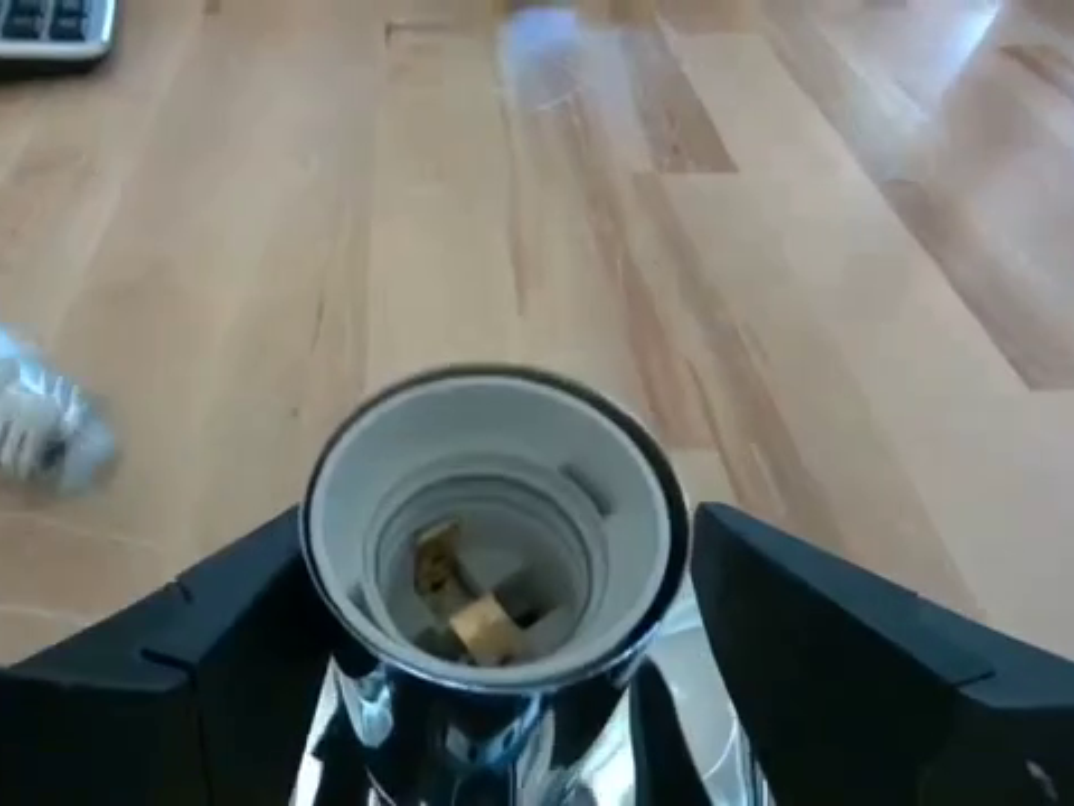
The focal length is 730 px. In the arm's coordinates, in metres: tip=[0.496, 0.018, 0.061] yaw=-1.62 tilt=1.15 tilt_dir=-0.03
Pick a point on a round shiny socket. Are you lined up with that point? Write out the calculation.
Round shiny socket: pixel (491, 538)
Spot straight below the gripper: (522, 536)
Offset right in the image ≈ -0.005 m
Offset up in the image ≈ -0.002 m
Image right, in the arm's axes = (cos(yaw), sin(yaw)) = (cos(-1.62), sin(-1.62)) = (-0.049, -0.999)
Image up, in the arm's axes = (-sin(yaw), cos(yaw)) = (0.999, -0.049)
Move = offset right · image right + offset up · image up = -0.005 · (-0.049, -0.999) + (-0.002) · (0.999, -0.049) = (-0.002, 0.005) m
Goal = tip + move = (0.496, 0.018) + (-0.002, 0.005) = (0.494, 0.023) m
Length of the move = √((-0.002)² + 0.005²) = 0.005 m
Lined up (within 0.02 m)? 0.005 < 0.02, so yes
